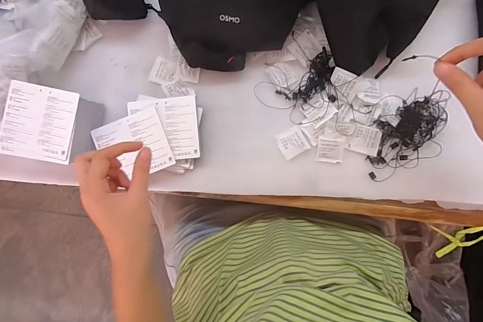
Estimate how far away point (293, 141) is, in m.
0.405
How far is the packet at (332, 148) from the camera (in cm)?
40.6
